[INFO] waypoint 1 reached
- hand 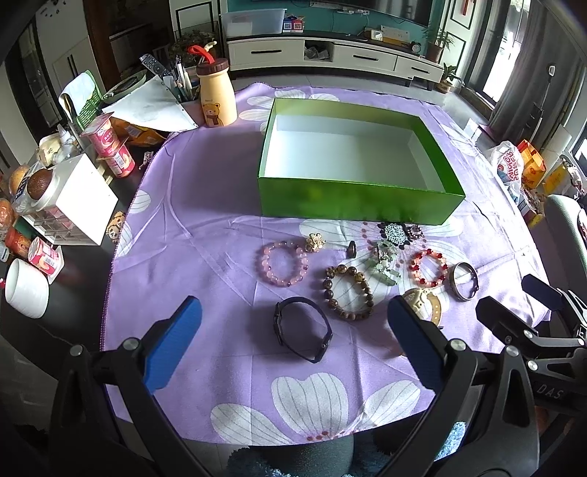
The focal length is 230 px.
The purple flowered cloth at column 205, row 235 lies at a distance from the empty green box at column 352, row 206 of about 19.3 cm.
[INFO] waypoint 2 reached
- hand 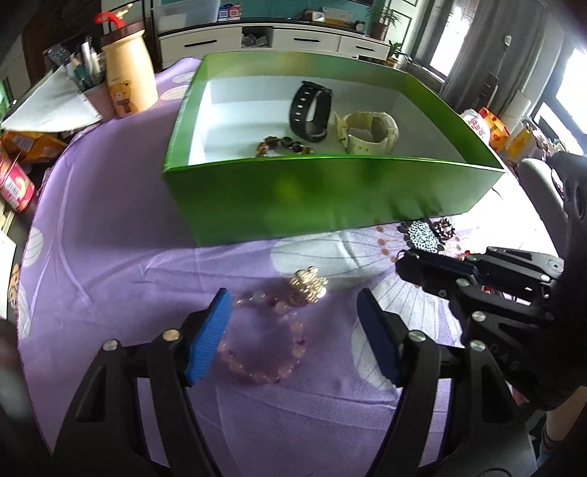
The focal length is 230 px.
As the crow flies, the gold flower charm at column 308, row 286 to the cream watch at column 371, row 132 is 19.5 cm.
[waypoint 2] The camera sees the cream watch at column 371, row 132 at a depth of 23.1 cm.
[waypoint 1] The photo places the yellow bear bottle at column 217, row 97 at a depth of 35.9 cm.
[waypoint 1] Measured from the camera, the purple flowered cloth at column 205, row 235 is 28.2 cm away.
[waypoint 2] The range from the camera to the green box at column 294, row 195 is 11.8 cm.
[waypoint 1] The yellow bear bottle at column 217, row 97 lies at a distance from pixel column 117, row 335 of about 42.9 cm.
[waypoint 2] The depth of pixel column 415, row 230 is 17.9 cm.
